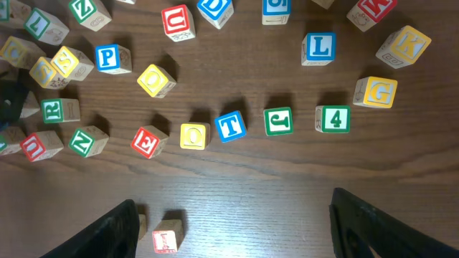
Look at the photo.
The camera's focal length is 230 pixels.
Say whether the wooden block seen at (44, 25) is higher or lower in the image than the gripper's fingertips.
Higher
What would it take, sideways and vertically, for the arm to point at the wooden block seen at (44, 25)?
Left: 23.2 centimetres; up: 6.8 centimetres
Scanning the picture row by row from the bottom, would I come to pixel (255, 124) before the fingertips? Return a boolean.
False
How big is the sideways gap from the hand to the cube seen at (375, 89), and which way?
Right: 15.9 centimetres
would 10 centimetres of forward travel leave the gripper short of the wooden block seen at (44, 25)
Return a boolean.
True
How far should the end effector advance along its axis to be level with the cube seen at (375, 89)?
About 17.3 centimetres
